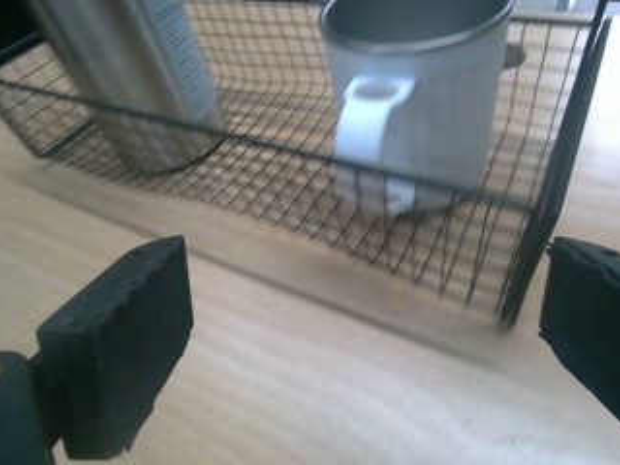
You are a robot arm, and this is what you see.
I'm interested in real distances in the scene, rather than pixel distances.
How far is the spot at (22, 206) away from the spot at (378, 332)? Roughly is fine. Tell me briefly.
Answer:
Somewhere around 29 cm.
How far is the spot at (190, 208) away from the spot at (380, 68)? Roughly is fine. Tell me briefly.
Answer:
Somewhere around 17 cm.
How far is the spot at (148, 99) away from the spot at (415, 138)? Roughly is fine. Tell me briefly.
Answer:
Somewhere around 18 cm.
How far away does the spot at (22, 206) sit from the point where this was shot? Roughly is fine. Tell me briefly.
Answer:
33 cm, roughly.
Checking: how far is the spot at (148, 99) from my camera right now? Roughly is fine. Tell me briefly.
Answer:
27 cm, roughly.
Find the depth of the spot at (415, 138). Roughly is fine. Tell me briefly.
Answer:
Close to 19 cm.
